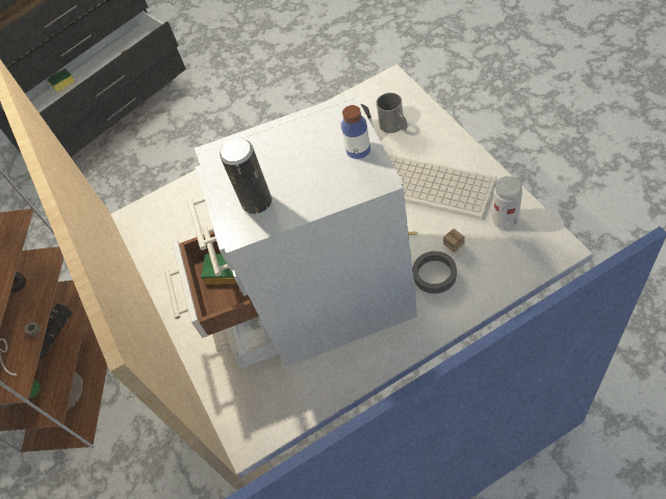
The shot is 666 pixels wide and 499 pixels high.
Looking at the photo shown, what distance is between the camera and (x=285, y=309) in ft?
4.211

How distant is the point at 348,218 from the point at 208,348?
1.872ft

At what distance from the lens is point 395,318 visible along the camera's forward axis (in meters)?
1.458

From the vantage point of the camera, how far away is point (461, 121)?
9.426 feet

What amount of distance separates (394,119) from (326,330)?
2.125ft

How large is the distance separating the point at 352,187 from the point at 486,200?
1.936 feet

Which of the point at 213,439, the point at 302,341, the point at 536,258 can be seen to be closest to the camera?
the point at 213,439

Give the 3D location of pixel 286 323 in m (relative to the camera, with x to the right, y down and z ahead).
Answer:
(-0.091, 0.146, 1.326)

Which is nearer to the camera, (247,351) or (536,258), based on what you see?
(247,351)

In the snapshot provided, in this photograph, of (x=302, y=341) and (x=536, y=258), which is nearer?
(x=302, y=341)

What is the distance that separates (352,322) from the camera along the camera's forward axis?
1.409m

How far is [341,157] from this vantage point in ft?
3.835

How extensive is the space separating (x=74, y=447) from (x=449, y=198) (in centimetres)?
157.3

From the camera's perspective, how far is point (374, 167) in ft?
3.755

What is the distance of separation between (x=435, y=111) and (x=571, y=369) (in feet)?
2.474

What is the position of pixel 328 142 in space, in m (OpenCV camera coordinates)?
(-0.008, -0.189, 1.193)

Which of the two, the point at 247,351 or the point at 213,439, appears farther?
the point at 247,351

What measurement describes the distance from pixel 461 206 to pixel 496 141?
50.12 inches

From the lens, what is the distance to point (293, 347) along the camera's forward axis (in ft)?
4.629

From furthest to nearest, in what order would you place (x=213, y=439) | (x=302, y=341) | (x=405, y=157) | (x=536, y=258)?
1. (x=405, y=157)
2. (x=536, y=258)
3. (x=302, y=341)
4. (x=213, y=439)

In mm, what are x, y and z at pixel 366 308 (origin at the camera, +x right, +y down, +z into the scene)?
(70, 121, 1382)

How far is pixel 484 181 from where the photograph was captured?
5.395ft

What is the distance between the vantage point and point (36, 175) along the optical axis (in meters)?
1.110
